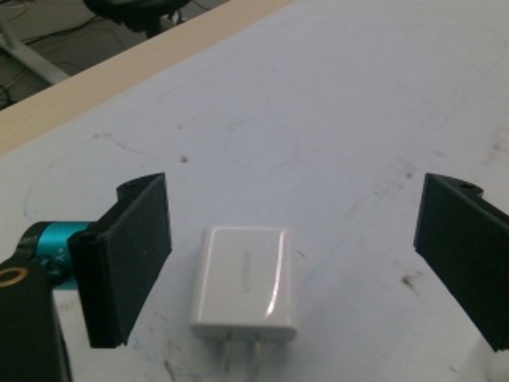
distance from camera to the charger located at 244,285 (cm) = 15
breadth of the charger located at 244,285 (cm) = 4
